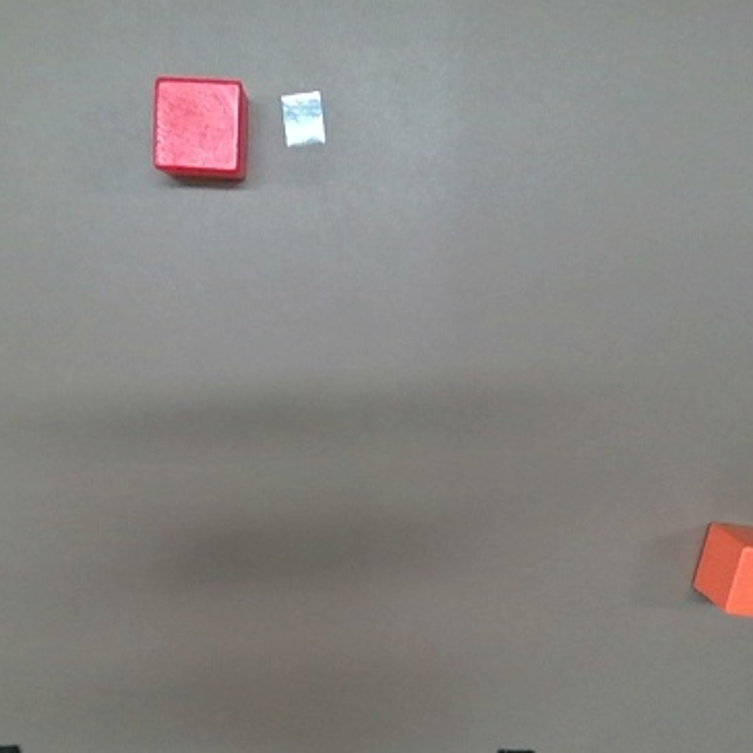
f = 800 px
Tell me the width of the red block at (203,114) in the real world.
Answer: About 2.0 inches.
